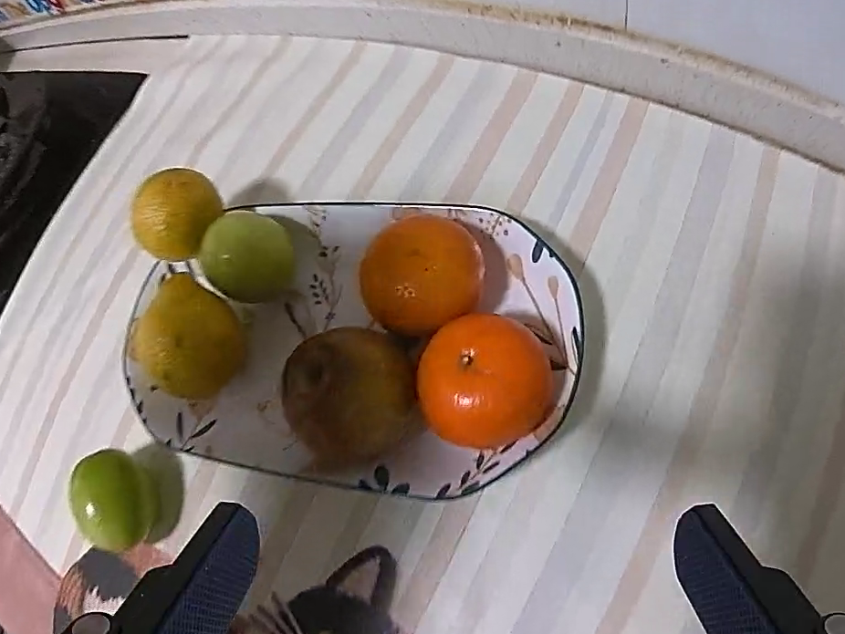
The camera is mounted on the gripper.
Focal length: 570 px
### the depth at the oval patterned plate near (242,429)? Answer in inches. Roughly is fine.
About 12 inches

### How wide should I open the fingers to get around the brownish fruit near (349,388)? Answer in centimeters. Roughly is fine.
About 6 centimeters

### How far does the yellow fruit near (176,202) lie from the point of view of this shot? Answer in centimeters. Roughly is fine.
About 28 centimeters

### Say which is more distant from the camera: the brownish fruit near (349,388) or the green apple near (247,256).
The green apple

